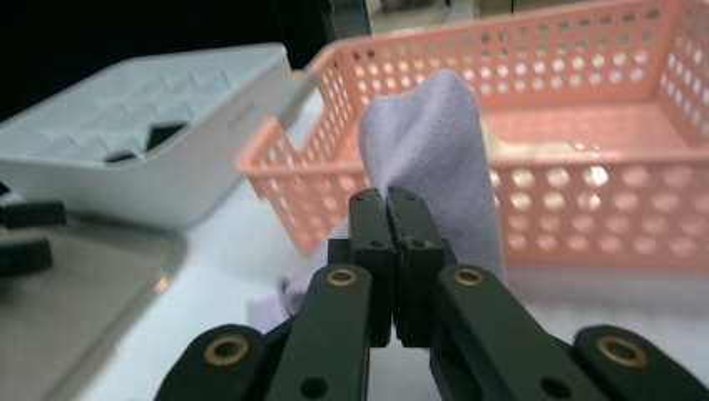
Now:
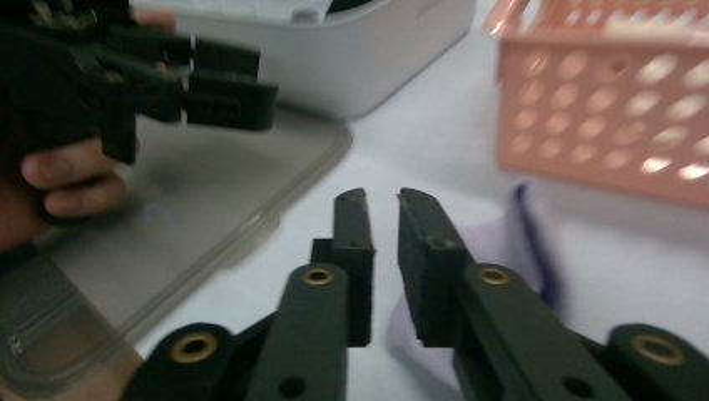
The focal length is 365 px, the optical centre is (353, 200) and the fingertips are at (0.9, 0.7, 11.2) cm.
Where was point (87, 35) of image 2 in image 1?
out of view
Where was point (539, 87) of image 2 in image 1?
[287, 200]
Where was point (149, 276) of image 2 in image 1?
out of view
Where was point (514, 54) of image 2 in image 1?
[261, 182]
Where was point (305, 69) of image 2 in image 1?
[129, 197]
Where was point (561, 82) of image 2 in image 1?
[299, 196]
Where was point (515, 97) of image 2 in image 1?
[279, 208]
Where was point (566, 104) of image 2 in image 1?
[311, 208]
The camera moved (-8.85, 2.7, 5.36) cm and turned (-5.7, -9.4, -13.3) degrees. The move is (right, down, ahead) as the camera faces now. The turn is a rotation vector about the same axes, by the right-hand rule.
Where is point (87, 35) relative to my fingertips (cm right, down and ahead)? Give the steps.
In image 1: out of view, so can't triangulate
Depth by eye ≈ 17.2 cm
Right of the camera ≈ -12.7 cm
Down from the camera ≈ -7.8 cm
From the fingertips = (right, down, depth) - fingertips = (-12.7, -7.8, 17.2) - (0.9, 0.7, 11.2) = (-13.6, -8.5, 6.0) cm
Would closing now pinch that exact spot? no
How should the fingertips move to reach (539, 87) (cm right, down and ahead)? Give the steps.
In image 1: (287, 200)
Lens distortion: small
With the camera's turn undone = (287, 200) rotated by (5.7, 9.4, 13.3) degrees = (353, 156)
Parallax in x = 353 - 539 = -186 px
Pixels from centre = 353 - 353 = 0 px
Depth = (focal length * move right - pixels from centre * move ahead) / parallax = (365 * (-8.85) - 0 * 5.36) / (-186) = (-3230.25 - 0) / (-186) = -3230.25 / (-186) = 17.4 cm
Right of the camera = (x - centre x) * depth / focal length = (539 - 353) * 17.4 / 365 = 8.9 cm
Down from the camera = (y - centre y) * depth / focal length = (87 - 200) * 17.4 / 365 = -5.4 cm
From the fingertips = (right, down, depth) - fingertips = (8.9, -5.4, 17.4) - (0.9, 0.7, 11.2) = (8.0, -6.1, 6.2) cm
Would closing now pinch that exact spot? no
